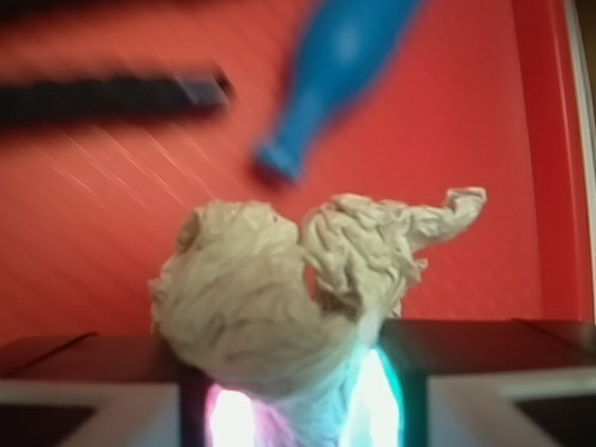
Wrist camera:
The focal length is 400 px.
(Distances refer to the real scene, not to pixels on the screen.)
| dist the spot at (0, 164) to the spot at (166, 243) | 5.8cm |
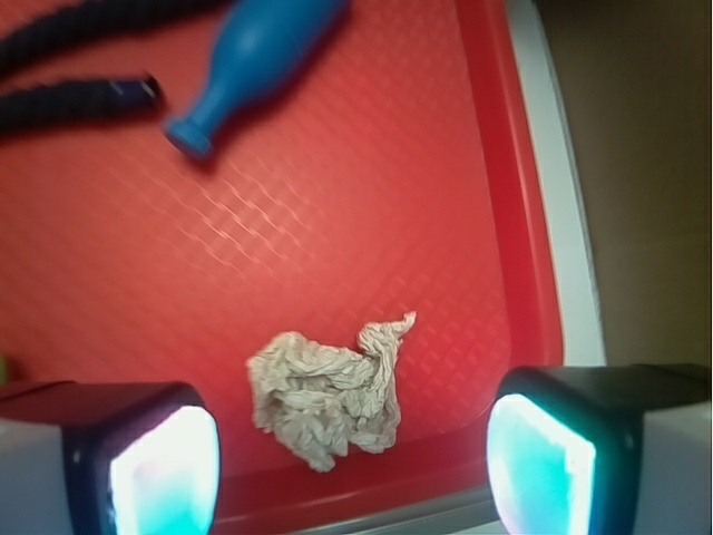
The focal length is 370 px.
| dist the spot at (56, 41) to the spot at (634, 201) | 27.1cm |
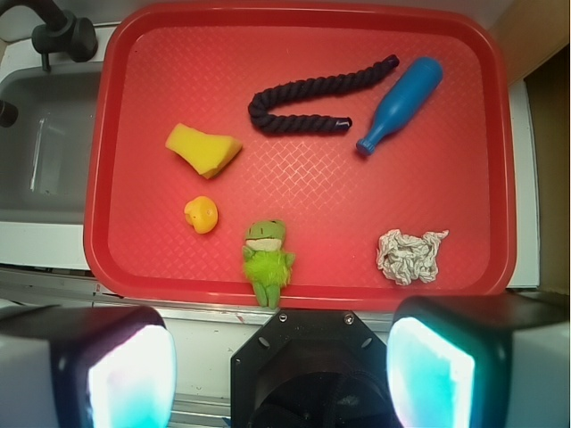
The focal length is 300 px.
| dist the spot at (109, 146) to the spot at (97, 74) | 9.3cm |
